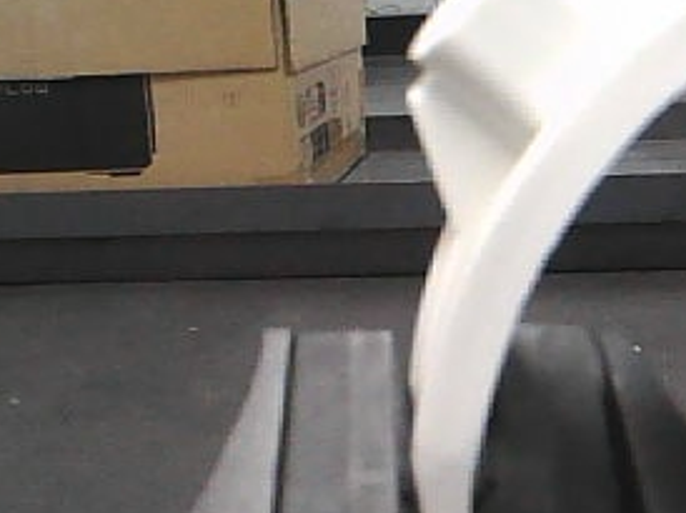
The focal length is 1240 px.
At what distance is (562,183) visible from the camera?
0.272 feet

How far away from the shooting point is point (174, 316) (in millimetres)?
905

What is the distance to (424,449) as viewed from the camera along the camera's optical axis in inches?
3.49

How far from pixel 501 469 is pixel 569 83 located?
2.7 cm

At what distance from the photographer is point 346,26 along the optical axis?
1.03 metres

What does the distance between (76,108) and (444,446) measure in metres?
0.89

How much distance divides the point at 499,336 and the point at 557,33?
0.85 inches

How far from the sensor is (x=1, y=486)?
735 mm

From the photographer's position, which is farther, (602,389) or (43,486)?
(43,486)

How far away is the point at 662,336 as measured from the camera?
0.79m

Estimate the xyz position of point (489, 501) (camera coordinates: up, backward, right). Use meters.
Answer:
(-0.016, -0.086, 0.010)

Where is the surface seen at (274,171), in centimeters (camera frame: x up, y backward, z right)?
(6.3, -92.9, -5.1)

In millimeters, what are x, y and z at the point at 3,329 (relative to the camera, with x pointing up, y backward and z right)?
(-49, -922, -239)

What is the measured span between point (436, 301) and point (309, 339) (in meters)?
0.02

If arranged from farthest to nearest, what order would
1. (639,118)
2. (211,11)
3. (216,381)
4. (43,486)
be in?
(211,11) → (216,381) → (43,486) → (639,118)

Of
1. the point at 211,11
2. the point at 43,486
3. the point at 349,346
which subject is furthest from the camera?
the point at 211,11

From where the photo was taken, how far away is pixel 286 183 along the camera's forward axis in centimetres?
90.3

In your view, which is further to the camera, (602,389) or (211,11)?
(211,11)

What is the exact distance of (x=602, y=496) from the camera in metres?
0.09

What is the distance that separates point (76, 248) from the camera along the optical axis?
38.11 inches

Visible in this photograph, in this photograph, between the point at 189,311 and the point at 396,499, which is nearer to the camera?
the point at 396,499

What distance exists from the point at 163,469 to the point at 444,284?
66.1 cm

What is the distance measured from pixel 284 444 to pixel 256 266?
85.1 cm
